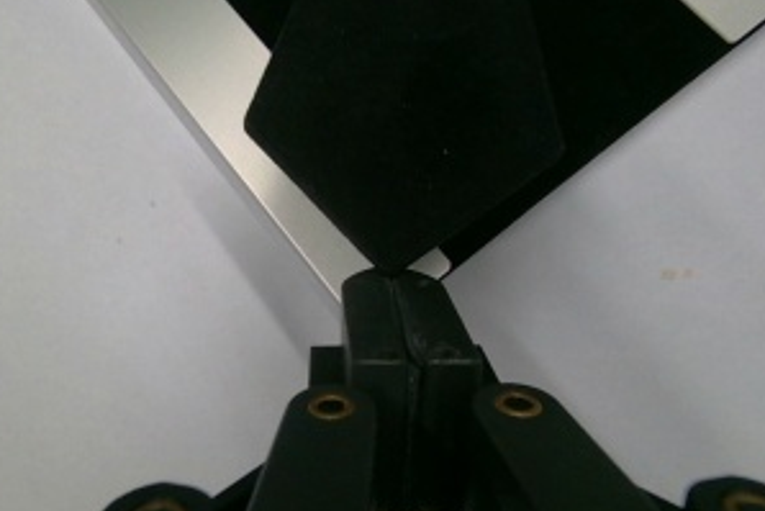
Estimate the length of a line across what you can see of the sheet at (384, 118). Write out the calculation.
True size ~ 5.1 cm
Edges: (247, 118), (555, 118)
Apparent size = 555 - 247 = 308 px
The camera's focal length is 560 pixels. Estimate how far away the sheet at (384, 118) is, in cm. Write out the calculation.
Distance from the camera = focal length * true size / apparent size = 560 * 5.1 / 308 = 9.3 cm
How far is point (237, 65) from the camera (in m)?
0.161
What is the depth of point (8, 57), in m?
0.166
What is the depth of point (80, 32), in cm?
16.7
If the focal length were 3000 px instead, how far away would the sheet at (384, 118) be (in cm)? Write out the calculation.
Distance from the camera = focal length * true size / apparent size = 3000 * 5.1 / 308 = 49.7 cm
